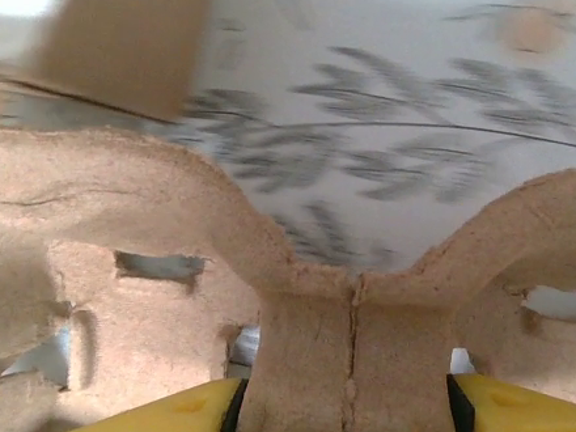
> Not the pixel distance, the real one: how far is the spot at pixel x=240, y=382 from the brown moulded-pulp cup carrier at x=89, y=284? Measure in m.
0.038
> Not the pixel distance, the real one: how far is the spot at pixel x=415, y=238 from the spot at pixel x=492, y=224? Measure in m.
0.054
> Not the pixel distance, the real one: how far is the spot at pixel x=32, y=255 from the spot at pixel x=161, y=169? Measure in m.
0.039
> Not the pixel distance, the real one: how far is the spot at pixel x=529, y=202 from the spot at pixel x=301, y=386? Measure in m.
0.040
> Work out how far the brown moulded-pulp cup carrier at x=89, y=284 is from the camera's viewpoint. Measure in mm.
104
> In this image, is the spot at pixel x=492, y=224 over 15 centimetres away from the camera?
no
